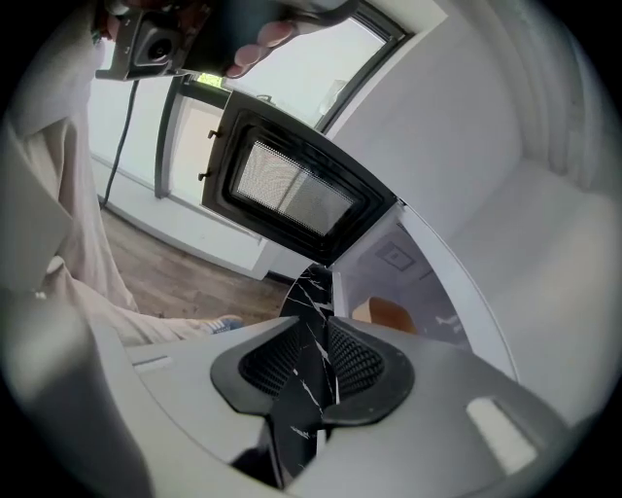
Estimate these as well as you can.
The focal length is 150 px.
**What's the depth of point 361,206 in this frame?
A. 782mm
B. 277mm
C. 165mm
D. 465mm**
B

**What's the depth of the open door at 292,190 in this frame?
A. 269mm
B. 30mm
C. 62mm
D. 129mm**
A

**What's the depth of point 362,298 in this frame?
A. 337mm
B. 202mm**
A

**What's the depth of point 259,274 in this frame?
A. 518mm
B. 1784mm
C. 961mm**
C

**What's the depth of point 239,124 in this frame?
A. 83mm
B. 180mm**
B

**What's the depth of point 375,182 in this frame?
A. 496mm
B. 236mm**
B

